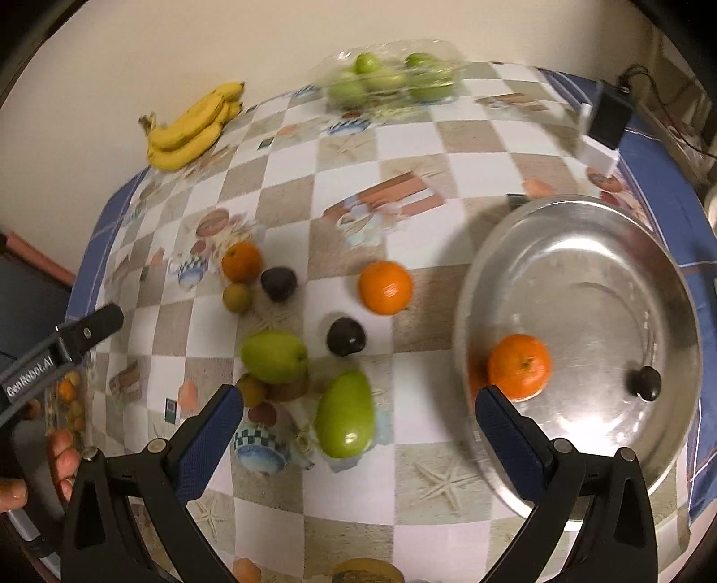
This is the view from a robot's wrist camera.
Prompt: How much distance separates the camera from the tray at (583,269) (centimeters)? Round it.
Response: 16 cm

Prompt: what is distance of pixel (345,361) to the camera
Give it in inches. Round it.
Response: 8 in

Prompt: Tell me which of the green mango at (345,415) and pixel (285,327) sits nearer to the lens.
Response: The green mango at (345,415)

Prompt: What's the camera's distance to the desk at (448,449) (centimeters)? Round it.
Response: 15 cm

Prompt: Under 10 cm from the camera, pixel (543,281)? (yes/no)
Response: No

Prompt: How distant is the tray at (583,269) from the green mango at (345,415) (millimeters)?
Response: 205 mm

